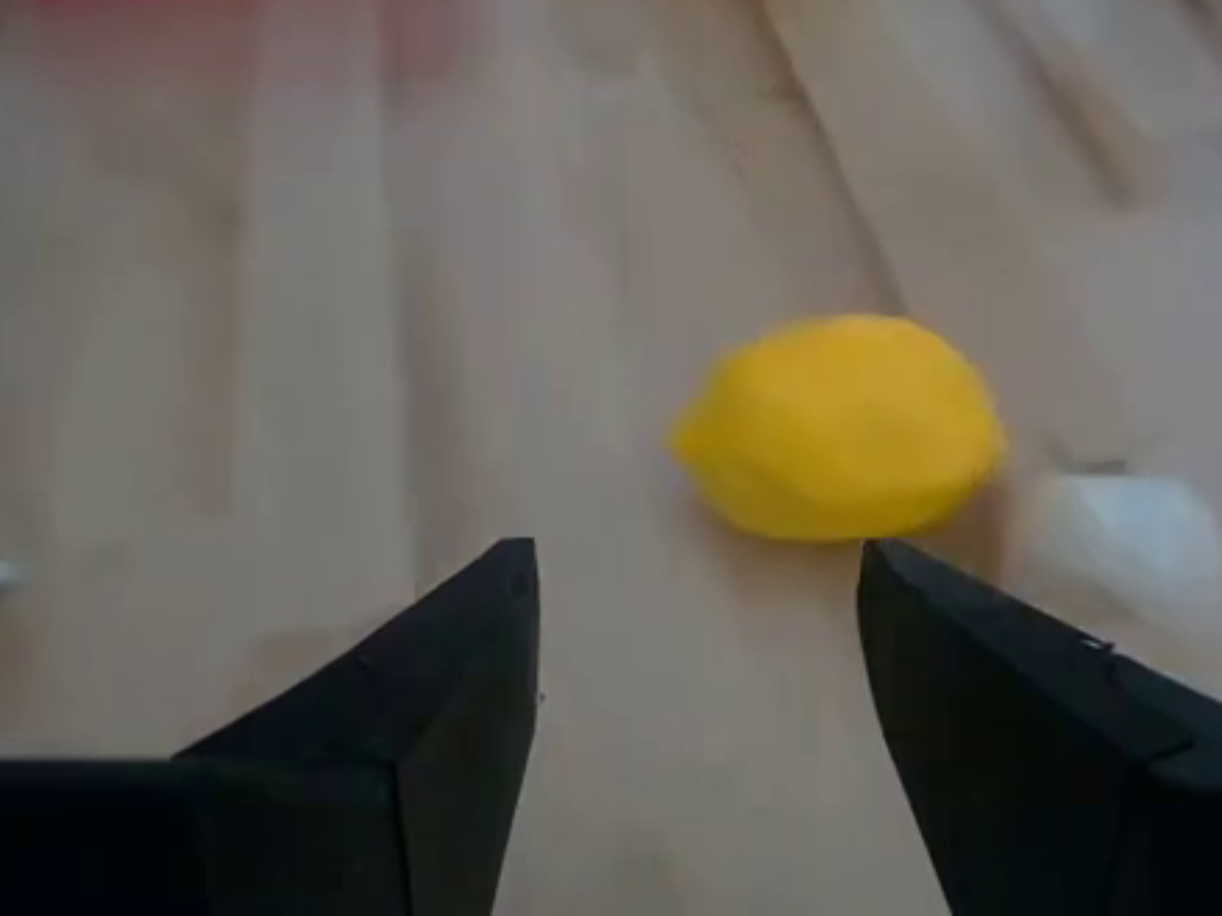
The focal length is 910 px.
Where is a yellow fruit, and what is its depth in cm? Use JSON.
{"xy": [842, 438], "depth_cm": 18.0}
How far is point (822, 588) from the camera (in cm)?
20.7
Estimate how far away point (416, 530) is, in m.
0.220
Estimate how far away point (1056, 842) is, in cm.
6.6
